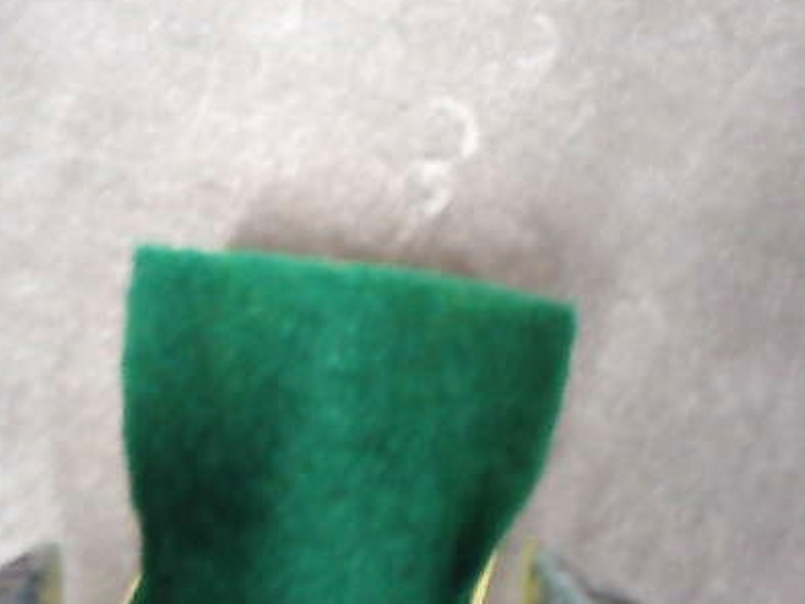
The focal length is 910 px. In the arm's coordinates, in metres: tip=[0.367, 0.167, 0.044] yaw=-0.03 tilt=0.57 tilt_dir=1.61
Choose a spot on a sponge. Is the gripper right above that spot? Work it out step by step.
Sponge: pixel (340, 424)
Going straight down, the gripper lands at: (293, 566)
Gap right in the picture ~ 0.006 m
Gap up in the picture ~ 0.020 m
Picture right, in the arm's axes = (cos(yaw), sin(yaw)) = (cos(-0.03), sin(-0.03)) = (1.000, -0.030)
Picture up, in the arm's axes = (-sin(yaw), cos(yaw)) = (0.030, 1.000)
Move = gap right * picture right + gap up * picture up = 0.006 * (1.000, -0.030) + 0.020 * (0.030, 1.000) = (0.007, 0.020) m
Target = tip + move = (0.367, 0.167) + (0.007, 0.020) = (0.374, 0.187) m
Length of the move = sqrt(0.007**2 + 0.020**2) = 0.021 m
Lined up (within 0.02 m)? 0.021 >= 0.02, so no
